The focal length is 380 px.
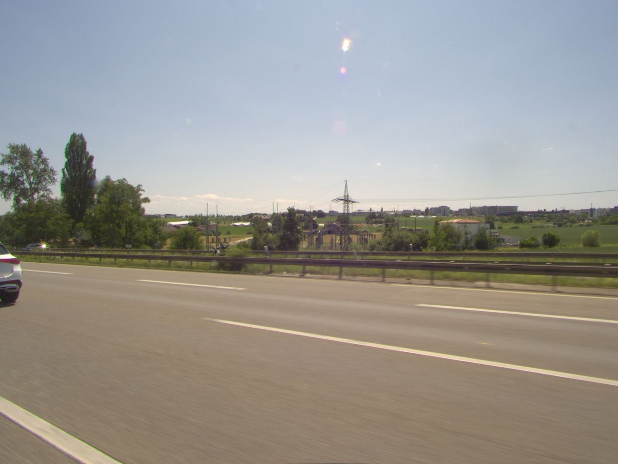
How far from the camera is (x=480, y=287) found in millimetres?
12806

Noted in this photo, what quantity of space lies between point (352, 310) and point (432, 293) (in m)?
3.83

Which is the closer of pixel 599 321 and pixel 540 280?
pixel 599 321

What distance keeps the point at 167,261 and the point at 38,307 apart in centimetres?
1568

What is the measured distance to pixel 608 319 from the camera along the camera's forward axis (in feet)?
23.5

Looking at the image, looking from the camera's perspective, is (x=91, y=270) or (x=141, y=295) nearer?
(x=141, y=295)

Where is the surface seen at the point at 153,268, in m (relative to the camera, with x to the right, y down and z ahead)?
(-8.76, 2.01, 22.08)

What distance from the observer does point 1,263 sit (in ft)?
27.6

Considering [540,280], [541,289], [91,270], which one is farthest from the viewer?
[91,270]

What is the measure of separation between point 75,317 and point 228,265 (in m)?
11.6

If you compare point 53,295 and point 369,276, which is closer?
point 53,295

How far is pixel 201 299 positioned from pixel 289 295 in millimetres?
2408

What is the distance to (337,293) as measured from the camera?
1126 centimetres

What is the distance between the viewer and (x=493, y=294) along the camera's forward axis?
10.9 metres

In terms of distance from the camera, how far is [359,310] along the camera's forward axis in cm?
839

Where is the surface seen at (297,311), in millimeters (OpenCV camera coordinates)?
(-245, 1685, 8371)

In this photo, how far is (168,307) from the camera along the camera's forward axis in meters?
8.99

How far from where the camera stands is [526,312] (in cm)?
806

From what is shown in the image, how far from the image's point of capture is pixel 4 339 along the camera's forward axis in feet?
20.4

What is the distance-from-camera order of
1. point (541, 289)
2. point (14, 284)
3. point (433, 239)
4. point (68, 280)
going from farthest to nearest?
point (433, 239)
point (68, 280)
point (541, 289)
point (14, 284)

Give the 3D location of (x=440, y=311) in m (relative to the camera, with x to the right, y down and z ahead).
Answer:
(2.90, 1.68, 8.13)

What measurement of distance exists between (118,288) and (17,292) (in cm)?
392

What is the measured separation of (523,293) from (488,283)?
1860mm
